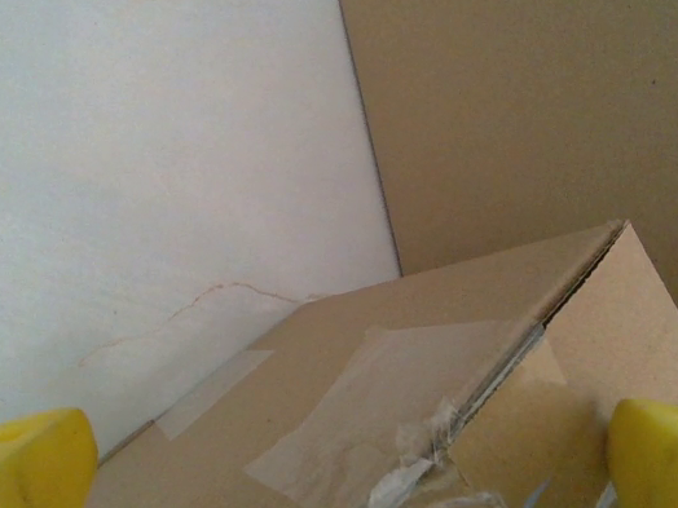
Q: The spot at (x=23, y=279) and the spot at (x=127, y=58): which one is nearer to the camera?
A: The spot at (x=23, y=279).
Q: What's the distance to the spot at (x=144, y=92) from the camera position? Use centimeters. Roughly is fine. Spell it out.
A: Twenty-three centimetres.
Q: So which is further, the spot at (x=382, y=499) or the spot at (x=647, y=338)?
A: The spot at (x=647, y=338).
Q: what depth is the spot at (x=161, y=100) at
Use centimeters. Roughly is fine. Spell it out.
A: Twenty-three centimetres.
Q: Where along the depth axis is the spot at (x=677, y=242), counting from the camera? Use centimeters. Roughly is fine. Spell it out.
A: Fifteen centimetres.
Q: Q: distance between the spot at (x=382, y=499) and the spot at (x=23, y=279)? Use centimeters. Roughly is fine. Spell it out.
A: Eighteen centimetres.
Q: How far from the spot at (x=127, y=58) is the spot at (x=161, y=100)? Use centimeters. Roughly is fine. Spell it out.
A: Two centimetres.
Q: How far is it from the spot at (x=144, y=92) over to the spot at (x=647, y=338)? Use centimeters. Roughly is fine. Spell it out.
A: Twenty-one centimetres.
